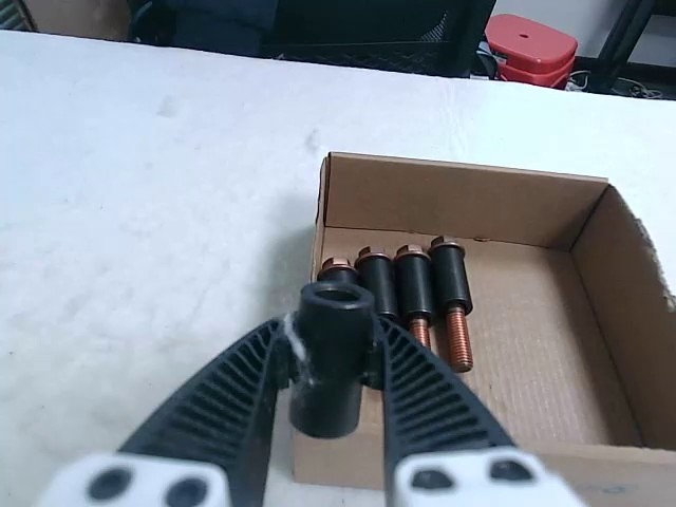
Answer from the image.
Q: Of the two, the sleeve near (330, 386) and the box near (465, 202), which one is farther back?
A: The box.
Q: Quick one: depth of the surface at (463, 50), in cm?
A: 61.2 centimetres.
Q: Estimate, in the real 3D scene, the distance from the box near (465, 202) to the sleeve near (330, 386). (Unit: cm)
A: 16.2 centimetres.
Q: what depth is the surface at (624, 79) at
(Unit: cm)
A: 173.7 centimetres.
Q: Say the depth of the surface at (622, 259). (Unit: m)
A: 0.230 metres.
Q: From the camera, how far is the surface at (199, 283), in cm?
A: 24.0 centimetres.
